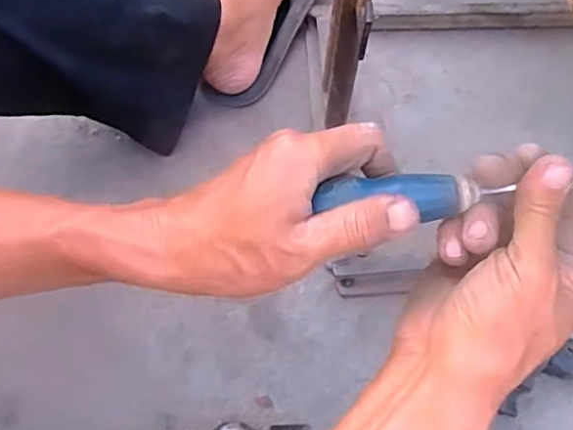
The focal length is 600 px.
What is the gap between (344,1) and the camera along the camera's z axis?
472mm

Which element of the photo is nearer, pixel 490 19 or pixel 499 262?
pixel 499 262

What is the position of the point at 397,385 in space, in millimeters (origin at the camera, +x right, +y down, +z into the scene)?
(55, 84, 298)

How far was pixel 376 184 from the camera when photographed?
0.310 meters

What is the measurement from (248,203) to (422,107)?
461mm

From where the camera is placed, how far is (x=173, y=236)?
307 mm

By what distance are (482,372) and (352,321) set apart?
0.328 metres

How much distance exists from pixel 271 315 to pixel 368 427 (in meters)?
0.313

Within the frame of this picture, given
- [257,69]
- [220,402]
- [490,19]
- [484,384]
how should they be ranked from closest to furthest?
[484,384], [220,402], [257,69], [490,19]

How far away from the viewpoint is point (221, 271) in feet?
0.995

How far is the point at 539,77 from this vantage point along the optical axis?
704 mm

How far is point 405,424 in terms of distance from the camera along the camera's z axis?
28.3cm

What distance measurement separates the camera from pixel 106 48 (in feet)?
1.724

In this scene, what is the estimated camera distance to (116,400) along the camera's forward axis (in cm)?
58.2

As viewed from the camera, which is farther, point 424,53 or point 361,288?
point 424,53

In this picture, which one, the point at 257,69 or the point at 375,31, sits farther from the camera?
the point at 375,31

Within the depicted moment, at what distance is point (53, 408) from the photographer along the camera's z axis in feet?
1.913

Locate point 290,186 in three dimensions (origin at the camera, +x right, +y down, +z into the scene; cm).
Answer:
(0.3, -1.4, 29.0)

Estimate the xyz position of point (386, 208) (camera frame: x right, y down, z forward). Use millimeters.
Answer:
(50, -3, 292)

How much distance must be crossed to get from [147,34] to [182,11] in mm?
50

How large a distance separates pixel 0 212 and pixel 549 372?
1.564ft

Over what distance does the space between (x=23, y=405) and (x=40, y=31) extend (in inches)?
13.08

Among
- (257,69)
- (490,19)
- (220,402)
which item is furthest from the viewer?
(490,19)
